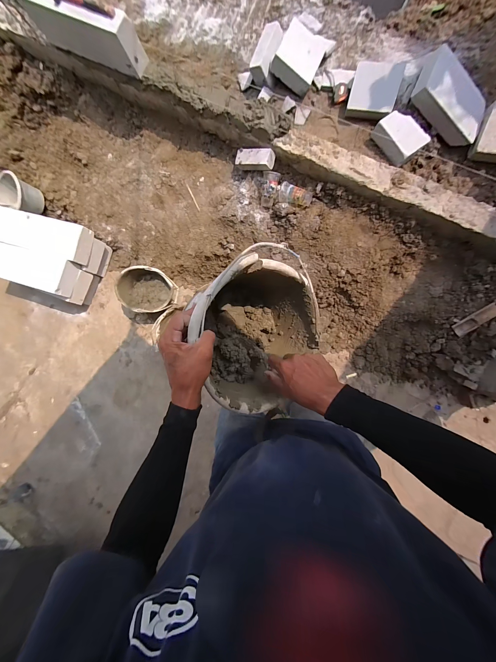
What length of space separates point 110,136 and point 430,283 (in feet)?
5.808

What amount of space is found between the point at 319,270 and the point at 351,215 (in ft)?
0.892

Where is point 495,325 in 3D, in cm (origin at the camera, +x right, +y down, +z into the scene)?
(106.2, -2.2, 105.8)

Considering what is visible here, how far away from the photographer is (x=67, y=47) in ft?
3.529

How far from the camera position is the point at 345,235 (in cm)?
113.7

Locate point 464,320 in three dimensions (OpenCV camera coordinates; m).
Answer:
(0.970, -0.045, 1.107)

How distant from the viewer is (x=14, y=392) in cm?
135.1

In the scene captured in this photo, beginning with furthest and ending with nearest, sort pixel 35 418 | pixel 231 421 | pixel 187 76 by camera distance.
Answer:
pixel 35 418 → pixel 187 76 → pixel 231 421

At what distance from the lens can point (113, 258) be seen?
144.7cm

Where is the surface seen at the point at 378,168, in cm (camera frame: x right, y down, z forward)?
(53.4, -66.2, 100.7)

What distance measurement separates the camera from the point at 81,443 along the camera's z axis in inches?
51.40

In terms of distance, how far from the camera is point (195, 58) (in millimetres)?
1082

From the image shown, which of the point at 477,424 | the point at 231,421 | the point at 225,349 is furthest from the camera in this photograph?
the point at 477,424

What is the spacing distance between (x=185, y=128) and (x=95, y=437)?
164.8 cm

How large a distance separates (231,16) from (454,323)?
166.1cm

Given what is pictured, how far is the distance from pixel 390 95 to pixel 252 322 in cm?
108.1

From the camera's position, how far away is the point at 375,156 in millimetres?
1015

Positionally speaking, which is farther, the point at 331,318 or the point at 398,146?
the point at 331,318

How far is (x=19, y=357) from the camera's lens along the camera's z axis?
55.07 inches

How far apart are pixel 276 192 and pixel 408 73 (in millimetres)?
655

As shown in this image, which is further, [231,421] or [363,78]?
[363,78]

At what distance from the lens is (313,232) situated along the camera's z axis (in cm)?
117.7

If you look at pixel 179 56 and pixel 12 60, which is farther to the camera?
pixel 12 60
